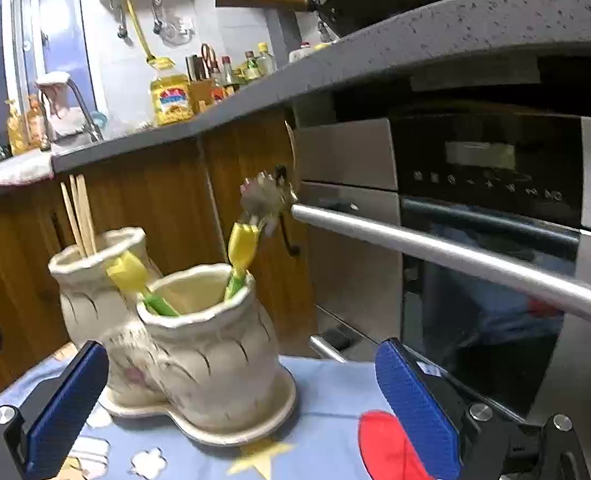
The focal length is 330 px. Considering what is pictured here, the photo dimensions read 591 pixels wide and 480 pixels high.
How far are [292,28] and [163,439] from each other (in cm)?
140.4

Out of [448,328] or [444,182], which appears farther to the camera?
[448,328]

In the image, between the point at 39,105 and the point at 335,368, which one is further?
the point at 39,105

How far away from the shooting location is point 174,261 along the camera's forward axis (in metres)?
0.904

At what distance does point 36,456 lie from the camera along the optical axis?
0.154 ft

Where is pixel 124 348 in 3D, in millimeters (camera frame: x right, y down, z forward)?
(-117, 76, 202)

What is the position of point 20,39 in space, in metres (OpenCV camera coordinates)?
(-1.237, -0.997, 0.958)

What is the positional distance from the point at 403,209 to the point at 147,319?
26.8 centimetres

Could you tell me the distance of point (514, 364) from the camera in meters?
0.288

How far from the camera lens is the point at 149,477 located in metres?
0.182

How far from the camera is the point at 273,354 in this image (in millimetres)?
214

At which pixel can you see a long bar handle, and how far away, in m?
(487,266), 0.212 m

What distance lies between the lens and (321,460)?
0.636ft

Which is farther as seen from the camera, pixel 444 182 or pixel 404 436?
pixel 444 182

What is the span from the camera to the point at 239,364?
0.190 m

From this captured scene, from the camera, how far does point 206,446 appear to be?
0.213 meters

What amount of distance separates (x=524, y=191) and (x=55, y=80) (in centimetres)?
127.2

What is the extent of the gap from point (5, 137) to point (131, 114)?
0.635 meters

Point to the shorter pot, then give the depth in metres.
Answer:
[211,347], 0.183 metres
